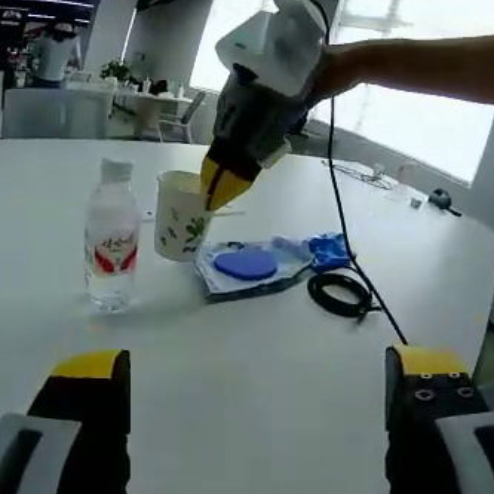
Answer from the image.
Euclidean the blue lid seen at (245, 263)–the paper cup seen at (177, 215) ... 8 inches
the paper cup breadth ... 2 inches
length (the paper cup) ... 4 inches
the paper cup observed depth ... 12 inches
